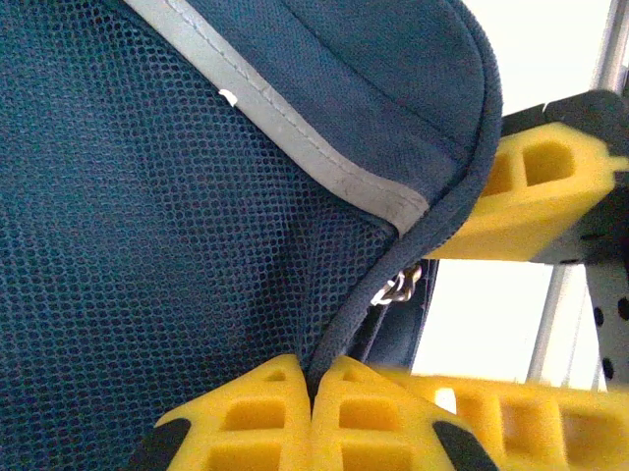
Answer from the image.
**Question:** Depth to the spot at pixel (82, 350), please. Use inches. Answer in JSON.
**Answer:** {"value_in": 3.6}

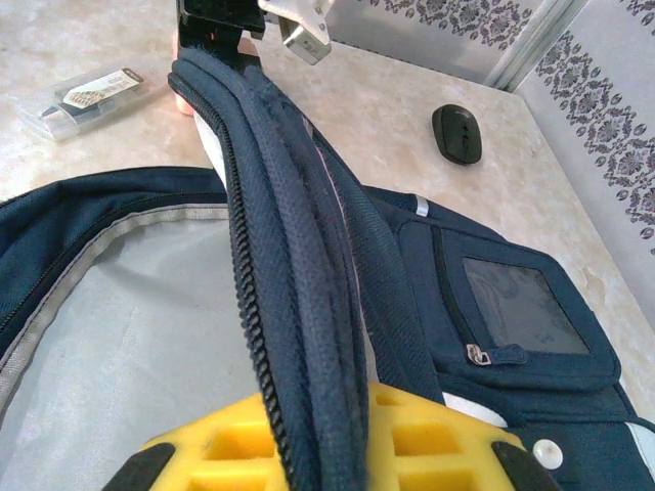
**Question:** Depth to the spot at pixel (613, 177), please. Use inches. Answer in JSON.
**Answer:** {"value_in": 20.4}

